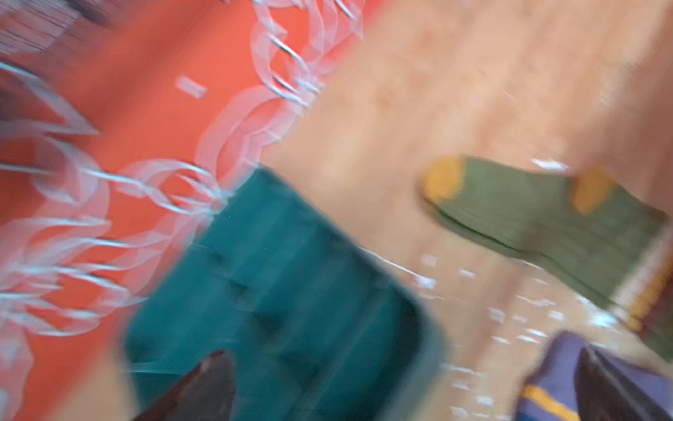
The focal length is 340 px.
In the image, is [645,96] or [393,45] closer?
[645,96]

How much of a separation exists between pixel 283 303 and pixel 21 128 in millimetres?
354

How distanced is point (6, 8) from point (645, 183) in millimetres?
651

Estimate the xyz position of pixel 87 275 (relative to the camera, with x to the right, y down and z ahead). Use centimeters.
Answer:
(-33.7, 7.8, 56.7)

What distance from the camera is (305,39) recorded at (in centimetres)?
60.3

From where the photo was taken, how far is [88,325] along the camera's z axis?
0.597 m

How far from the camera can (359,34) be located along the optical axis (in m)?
0.604

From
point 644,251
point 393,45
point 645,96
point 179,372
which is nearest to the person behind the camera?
point 644,251

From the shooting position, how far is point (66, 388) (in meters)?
0.620

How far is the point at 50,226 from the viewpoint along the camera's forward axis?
51.7cm

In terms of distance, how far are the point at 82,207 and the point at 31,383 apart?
0.244 metres

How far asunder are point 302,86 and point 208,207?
9.98 inches

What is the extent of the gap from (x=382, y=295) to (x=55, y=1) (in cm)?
46.1

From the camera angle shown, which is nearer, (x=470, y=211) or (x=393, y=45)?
(x=470, y=211)

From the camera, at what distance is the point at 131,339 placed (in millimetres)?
436

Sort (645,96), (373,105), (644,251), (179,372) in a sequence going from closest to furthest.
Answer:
(644,251), (645,96), (179,372), (373,105)

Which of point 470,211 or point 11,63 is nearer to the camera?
point 470,211

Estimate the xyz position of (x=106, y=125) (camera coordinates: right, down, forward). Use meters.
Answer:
(-0.290, -0.107, 0.501)

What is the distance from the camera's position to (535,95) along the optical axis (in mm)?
363

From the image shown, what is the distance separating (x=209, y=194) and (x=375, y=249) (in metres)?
0.342

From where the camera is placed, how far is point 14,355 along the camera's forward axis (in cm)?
55.9

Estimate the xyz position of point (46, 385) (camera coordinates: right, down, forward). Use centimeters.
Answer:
(-39.6, 22.3, 60.1)

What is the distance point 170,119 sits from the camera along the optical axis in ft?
1.769
